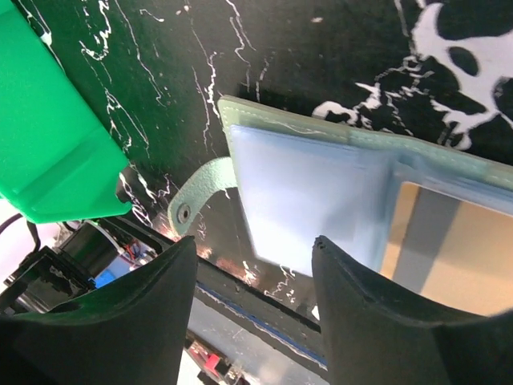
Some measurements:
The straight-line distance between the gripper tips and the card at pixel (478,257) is 0.090 metres.
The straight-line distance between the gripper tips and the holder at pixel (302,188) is 0.034 metres.
